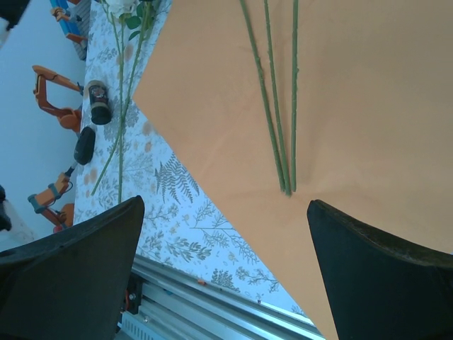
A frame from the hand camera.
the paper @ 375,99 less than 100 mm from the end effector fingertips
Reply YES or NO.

NO.

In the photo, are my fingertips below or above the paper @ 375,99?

Below.

